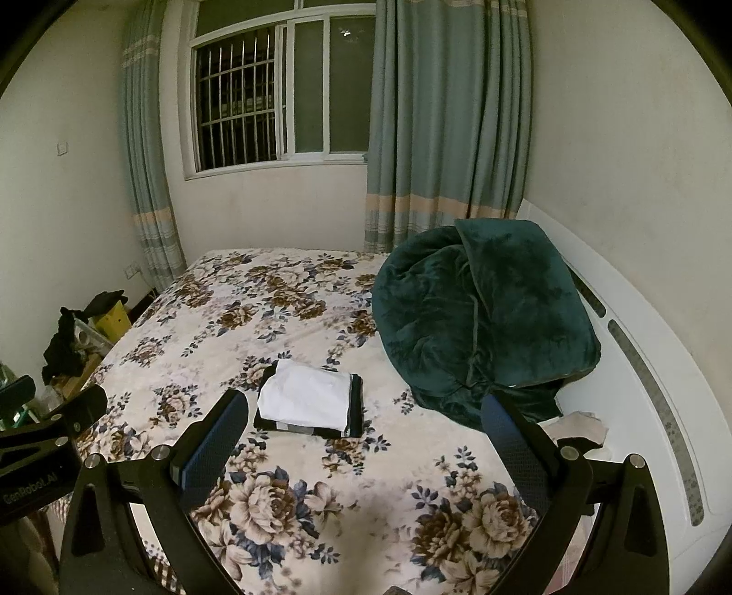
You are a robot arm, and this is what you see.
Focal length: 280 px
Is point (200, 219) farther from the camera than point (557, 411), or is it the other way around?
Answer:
point (200, 219)
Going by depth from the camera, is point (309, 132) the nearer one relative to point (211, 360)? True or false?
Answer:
False
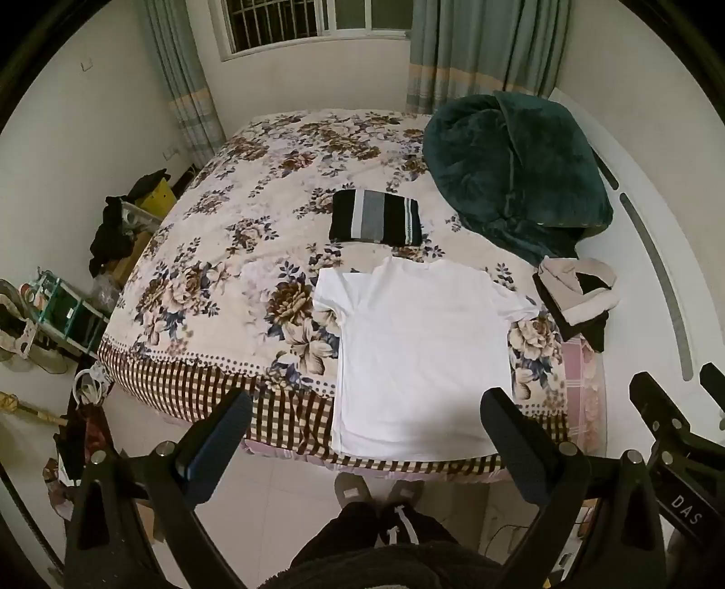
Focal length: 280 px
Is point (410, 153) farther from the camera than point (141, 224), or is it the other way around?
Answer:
point (141, 224)
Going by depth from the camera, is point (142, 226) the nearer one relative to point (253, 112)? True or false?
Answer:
True
